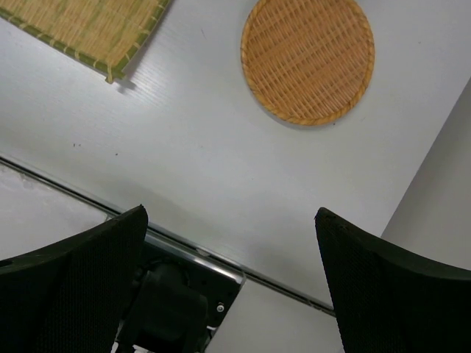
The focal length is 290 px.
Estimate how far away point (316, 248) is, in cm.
42.6
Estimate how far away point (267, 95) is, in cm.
36.2
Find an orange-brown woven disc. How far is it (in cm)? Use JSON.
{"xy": [307, 59], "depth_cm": 37.2}
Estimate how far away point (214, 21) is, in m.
0.359
